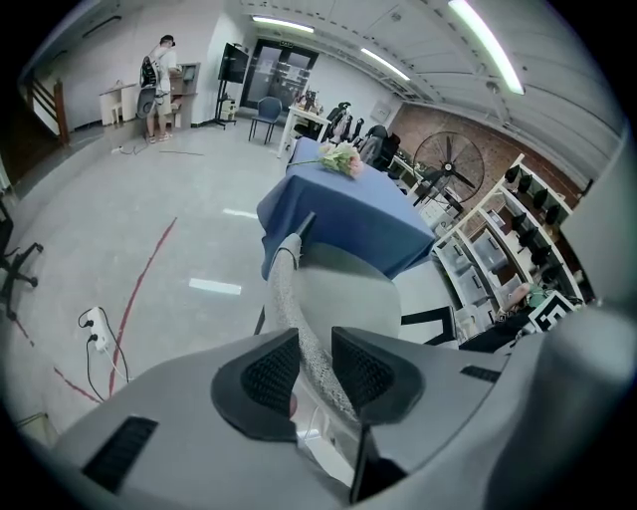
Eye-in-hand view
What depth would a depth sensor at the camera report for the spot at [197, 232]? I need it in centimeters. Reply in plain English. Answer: The range from the camera to the spot at [197, 232] is 87.5 centimeters.
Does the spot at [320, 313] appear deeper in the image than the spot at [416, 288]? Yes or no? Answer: No
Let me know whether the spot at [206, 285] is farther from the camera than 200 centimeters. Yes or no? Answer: No
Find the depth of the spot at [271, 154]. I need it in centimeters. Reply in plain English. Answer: Along the camera's viewing axis, the spot at [271, 154] is 204.0 centimeters out.
